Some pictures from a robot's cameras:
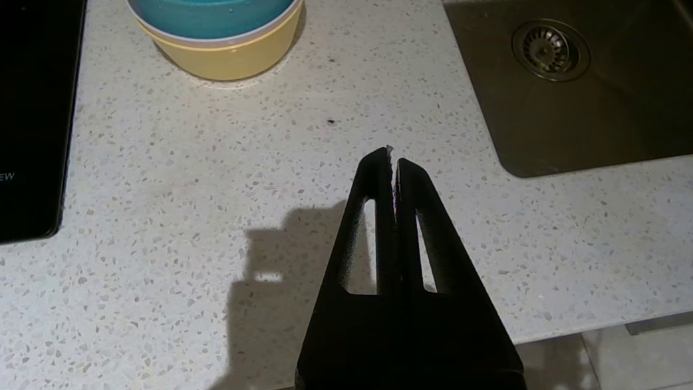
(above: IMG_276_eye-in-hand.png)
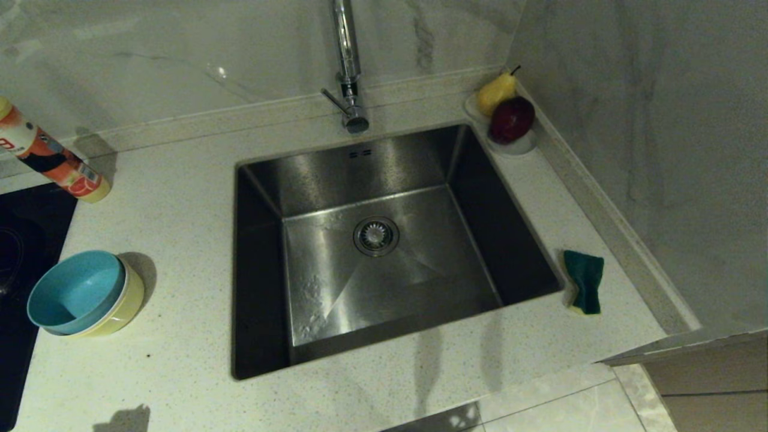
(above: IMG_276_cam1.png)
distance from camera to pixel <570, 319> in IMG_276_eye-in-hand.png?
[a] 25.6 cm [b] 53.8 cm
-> [a] 25.6 cm
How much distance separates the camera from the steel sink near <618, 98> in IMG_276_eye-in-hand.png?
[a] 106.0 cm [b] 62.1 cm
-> [b] 62.1 cm
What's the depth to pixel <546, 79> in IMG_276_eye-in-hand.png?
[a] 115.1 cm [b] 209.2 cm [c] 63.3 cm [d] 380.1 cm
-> [c] 63.3 cm
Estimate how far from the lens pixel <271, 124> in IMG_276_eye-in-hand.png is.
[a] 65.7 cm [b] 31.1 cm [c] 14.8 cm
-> [b] 31.1 cm
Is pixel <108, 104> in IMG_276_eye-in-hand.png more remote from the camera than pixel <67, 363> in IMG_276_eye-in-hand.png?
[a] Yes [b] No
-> [a] Yes
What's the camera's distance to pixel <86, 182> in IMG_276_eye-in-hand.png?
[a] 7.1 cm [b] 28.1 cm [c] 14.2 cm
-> [b] 28.1 cm
